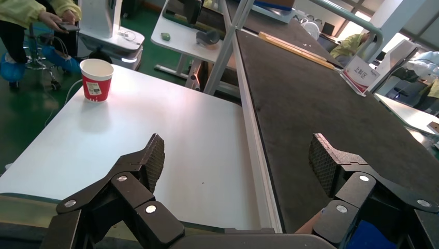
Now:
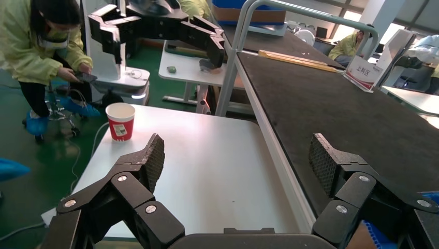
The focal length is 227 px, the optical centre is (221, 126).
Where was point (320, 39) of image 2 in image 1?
[325, 35]
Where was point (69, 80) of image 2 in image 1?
[51, 27]
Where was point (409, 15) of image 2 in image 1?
[416, 27]
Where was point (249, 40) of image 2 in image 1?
[252, 20]
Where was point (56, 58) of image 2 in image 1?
[39, 1]
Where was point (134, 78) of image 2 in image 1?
[127, 40]
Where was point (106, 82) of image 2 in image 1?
[96, 39]
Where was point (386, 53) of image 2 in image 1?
[386, 61]
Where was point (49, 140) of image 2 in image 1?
[25, 90]
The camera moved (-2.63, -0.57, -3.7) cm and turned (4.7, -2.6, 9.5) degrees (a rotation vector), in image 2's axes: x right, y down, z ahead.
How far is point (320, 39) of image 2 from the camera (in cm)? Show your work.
Same point in image 1: (325, 35)
Lens distortion: small
With the camera's turn undone = (325, 35) rotated by (-4.7, 2.6, -9.5) degrees = (319, 38)
Parallax in x = 319 − 320 = -1 px, too small to triangulate
Depth by eye ≈ 496.3 cm
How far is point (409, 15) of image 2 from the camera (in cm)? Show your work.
Same point in image 1: (416, 27)
Lens distortion: small
With the camera's turn undone = (416, 27) rotated by (-4.7, 2.6, -9.5) degrees = (409, 14)
Parallax in y = 14 − 15 = -1 px, too small to triangulate
Depth by eye ≈ 451.0 cm
